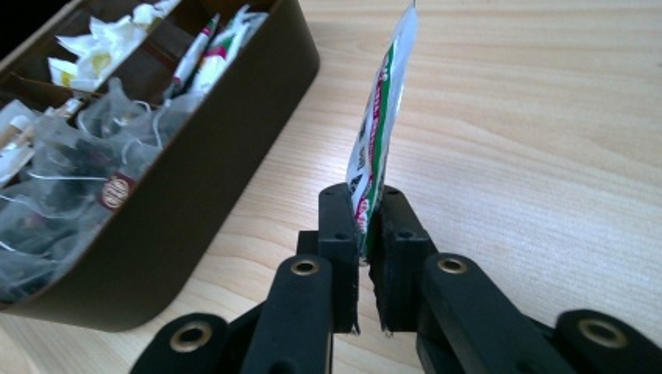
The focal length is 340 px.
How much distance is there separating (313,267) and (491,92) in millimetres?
183

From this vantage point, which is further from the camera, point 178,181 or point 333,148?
point 333,148

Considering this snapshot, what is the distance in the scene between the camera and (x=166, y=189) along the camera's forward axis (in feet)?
0.557

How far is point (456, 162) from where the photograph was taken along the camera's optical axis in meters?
0.187

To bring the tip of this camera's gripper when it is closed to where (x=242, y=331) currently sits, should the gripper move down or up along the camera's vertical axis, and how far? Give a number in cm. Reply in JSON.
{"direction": "down", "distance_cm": 2.0}

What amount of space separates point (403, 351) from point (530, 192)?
0.098m

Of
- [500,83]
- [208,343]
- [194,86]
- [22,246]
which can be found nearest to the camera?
[208,343]

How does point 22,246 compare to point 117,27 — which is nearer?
point 22,246

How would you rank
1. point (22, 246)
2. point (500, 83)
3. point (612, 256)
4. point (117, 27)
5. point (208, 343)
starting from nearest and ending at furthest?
1. point (208, 343)
2. point (612, 256)
3. point (22, 246)
4. point (500, 83)
5. point (117, 27)

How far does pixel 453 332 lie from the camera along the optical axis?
5.6cm

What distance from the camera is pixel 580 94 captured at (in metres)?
0.186

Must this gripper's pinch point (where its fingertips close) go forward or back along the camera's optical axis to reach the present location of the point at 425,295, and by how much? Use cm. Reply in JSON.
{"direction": "back", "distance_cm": 4.4}

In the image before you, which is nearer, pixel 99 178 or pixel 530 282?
pixel 530 282

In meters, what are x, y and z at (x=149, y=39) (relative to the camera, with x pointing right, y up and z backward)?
(-0.144, 0.117, -0.267)

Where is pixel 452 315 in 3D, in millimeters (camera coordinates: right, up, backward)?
(20, -22, -57)

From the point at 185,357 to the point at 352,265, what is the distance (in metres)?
0.038

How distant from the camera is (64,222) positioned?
17.8 centimetres

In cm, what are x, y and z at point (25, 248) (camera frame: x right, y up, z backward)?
(-15.6, -3.2, -17.2)

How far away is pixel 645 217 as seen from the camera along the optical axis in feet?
0.480

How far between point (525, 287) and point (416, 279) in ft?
0.325

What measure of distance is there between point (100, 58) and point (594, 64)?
34.9cm

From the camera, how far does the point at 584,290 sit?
0.457 feet

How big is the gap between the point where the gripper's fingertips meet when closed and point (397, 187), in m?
0.083

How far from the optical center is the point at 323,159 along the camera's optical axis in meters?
0.216

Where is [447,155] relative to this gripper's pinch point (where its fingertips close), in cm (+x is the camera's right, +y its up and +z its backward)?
(5.7, 2.4, -7.9)

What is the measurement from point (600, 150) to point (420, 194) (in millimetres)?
89

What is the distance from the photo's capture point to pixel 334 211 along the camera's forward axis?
90mm
